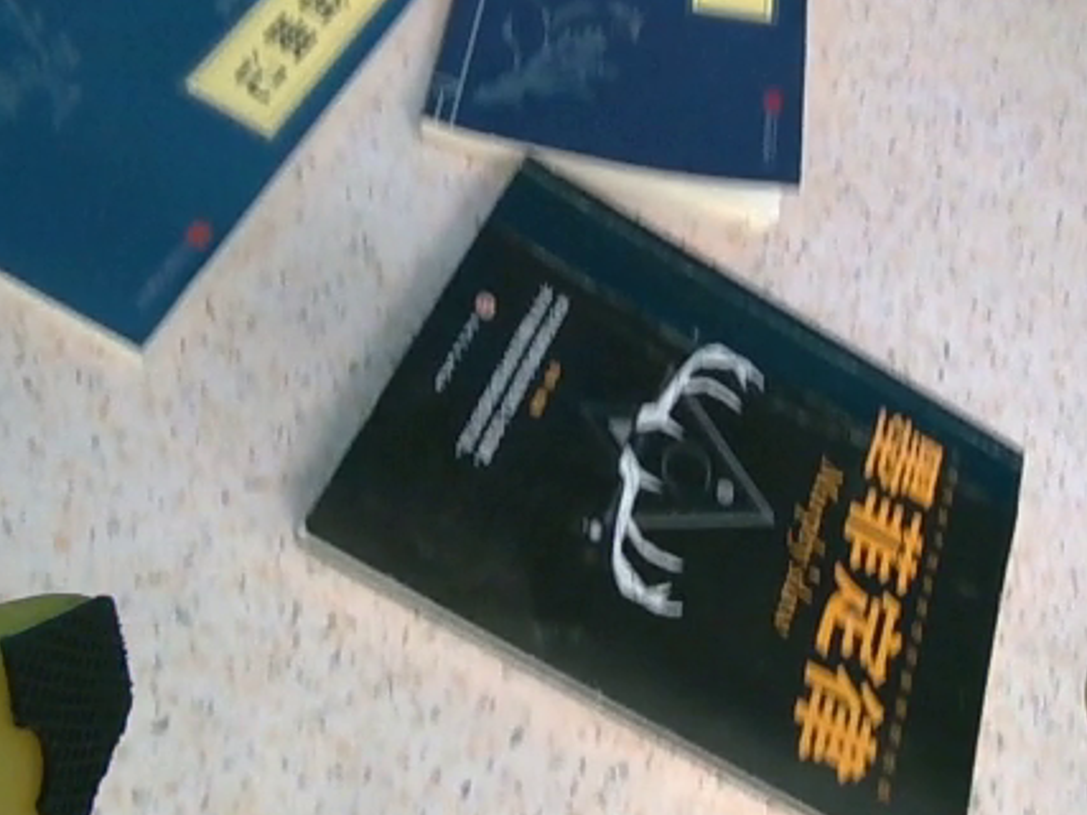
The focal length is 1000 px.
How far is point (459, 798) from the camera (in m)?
0.261
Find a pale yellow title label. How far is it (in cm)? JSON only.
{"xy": [283, 47], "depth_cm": 32.3}
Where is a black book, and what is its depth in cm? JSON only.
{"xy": [645, 480], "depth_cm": 30.2}
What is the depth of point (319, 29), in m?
0.330
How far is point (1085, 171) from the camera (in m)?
0.445
